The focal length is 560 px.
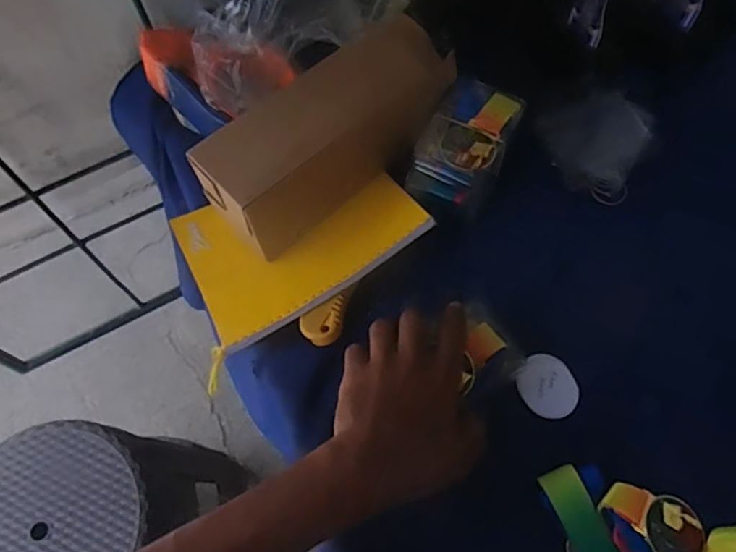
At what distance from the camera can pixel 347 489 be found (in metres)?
0.347

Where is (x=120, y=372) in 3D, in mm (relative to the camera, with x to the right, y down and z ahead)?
(-637, 250, 1447)

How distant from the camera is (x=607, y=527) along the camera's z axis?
0.394 metres

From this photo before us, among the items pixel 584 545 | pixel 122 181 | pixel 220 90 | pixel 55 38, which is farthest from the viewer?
pixel 122 181

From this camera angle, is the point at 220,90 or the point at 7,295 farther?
the point at 7,295

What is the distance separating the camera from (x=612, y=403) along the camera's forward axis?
44.6cm

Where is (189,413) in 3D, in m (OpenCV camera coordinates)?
(-0.455, 0.351, 1.427)

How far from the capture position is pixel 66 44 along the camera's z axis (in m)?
0.592

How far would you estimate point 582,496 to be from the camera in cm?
40.3

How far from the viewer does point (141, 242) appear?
61.15 inches

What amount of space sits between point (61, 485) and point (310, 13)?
0.736 m

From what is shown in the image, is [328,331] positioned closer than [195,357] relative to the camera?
Yes

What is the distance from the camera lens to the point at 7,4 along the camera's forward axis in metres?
0.532

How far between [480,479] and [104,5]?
0.580 meters

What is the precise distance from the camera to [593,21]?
53.6 centimetres

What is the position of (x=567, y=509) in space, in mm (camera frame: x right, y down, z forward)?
(146, 171, 404)

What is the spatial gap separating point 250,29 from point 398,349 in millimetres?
284

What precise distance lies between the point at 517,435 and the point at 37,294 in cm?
139.4

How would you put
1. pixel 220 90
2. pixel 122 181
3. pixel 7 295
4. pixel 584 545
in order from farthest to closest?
1. pixel 7 295
2. pixel 122 181
3. pixel 220 90
4. pixel 584 545

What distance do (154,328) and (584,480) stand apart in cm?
128.7

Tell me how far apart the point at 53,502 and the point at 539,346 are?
2.398 feet

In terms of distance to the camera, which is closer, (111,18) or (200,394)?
(111,18)

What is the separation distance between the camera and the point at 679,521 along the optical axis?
397 millimetres
